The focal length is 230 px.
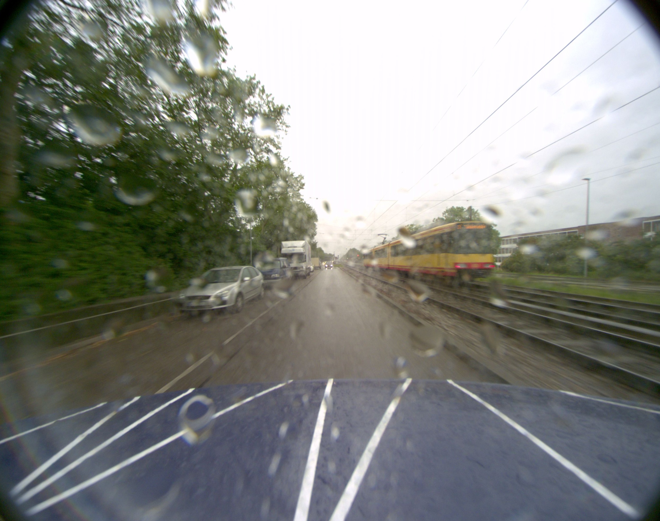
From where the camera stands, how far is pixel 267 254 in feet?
103

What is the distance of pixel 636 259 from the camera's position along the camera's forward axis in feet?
67.2

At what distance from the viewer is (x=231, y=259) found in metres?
20.5

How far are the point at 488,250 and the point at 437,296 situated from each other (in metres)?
4.55

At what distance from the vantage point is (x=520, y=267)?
33447mm

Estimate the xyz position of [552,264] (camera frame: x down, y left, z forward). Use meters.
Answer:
(0.31, -35.62, 37.31)

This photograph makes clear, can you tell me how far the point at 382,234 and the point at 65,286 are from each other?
3079 cm

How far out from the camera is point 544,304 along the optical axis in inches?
337

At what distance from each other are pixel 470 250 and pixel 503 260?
1.48m

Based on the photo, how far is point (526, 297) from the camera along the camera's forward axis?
964cm

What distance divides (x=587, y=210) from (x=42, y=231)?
3899 cm

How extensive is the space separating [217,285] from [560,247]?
166ft

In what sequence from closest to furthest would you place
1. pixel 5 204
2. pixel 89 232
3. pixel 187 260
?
1. pixel 5 204
2. pixel 89 232
3. pixel 187 260

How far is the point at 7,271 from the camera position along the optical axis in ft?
19.9

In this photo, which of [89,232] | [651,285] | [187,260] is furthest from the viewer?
[651,285]

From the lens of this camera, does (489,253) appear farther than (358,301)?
Yes

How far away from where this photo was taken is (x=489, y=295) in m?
9.75

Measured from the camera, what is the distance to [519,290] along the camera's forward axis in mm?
11704

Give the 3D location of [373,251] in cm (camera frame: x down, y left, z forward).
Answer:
(-184, -650, 3558)

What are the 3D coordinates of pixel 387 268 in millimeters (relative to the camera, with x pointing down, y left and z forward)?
(581, -6331, 26131)

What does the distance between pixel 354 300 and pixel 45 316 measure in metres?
9.76

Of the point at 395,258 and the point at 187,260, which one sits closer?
the point at 187,260

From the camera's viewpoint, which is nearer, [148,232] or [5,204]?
[5,204]
